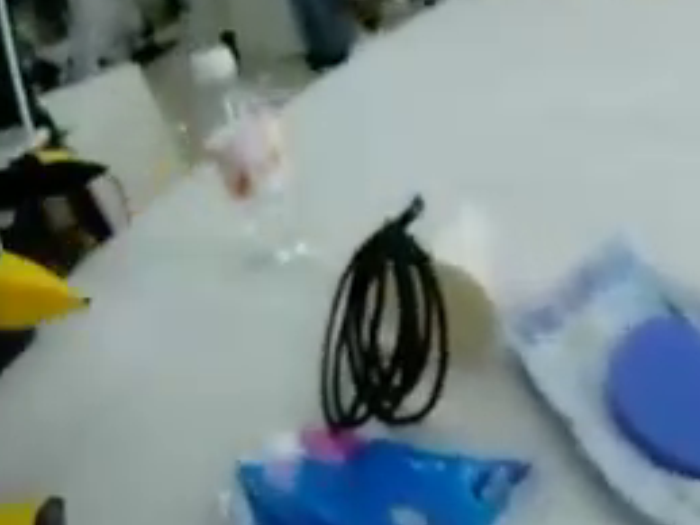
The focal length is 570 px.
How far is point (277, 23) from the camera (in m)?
4.463
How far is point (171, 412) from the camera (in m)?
0.357
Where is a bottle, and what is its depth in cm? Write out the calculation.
Pixel: (236, 123)
Edge pixels: (218, 169), (283, 136)
Apparent span = √((283 − 218)² + (169 − 136)²) = 73 px
True span ≈ 5.5 cm
Depth = focal length × true span ÷ apparent span = 570 × 5.5 ÷ 73 = 42.9 cm
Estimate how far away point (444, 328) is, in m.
0.263
